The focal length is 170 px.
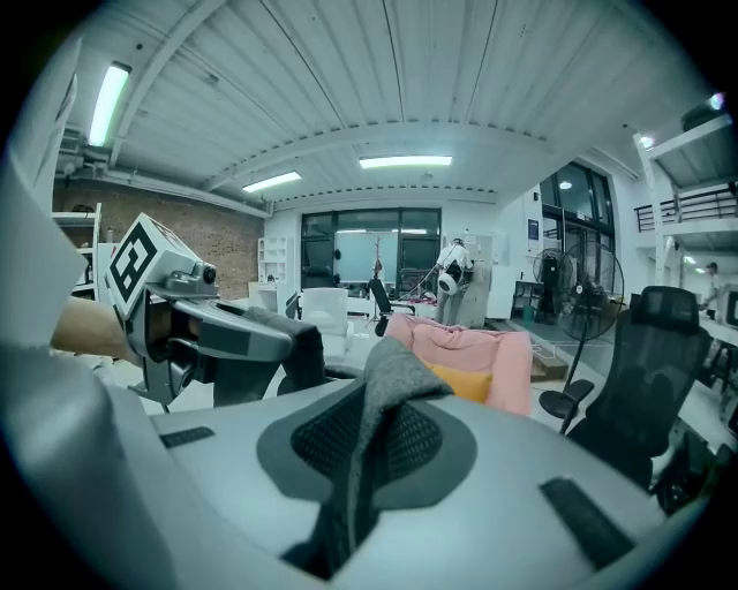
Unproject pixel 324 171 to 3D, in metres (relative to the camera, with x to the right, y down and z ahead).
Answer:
(-0.917, -2.326, 2.836)

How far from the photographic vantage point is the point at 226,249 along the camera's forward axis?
10.949 ft

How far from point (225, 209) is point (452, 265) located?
16.157 ft

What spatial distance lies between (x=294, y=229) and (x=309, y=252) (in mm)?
737

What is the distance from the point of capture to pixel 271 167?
2.479 m

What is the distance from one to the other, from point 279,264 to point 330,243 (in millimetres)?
1419

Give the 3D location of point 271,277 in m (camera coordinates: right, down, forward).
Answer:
(-2.574, -0.424, 4.045)

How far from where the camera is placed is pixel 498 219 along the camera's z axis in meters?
3.194

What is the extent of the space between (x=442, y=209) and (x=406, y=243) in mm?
1145

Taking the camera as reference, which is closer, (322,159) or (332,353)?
(332,353)

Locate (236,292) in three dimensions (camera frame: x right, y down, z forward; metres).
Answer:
(-3.428, -0.044, 3.739)

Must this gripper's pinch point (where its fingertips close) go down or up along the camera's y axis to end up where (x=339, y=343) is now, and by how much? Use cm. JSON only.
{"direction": "down", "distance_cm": 39.1}

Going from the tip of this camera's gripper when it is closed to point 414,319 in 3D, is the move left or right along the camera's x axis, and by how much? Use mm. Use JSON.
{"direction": "right", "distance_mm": 217}

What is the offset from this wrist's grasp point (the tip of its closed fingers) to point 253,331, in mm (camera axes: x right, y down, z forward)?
(-87, -24, 13)

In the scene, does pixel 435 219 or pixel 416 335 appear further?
pixel 435 219

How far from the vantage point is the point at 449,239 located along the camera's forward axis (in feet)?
10.682

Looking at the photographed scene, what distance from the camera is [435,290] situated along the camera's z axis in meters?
4.010

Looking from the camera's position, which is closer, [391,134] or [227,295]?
[391,134]

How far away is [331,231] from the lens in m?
4.331

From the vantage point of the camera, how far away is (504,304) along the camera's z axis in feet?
9.657

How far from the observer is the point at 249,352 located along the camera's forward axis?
118mm

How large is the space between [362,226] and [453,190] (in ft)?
7.544

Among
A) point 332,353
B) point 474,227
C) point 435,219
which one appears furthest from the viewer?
point 435,219

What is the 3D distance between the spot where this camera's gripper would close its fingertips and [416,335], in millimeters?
749

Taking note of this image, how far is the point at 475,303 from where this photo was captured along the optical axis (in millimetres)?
3143

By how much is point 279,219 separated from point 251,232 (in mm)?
827

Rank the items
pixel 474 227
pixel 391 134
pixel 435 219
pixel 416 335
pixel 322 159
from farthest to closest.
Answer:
pixel 435 219, pixel 474 227, pixel 322 159, pixel 391 134, pixel 416 335
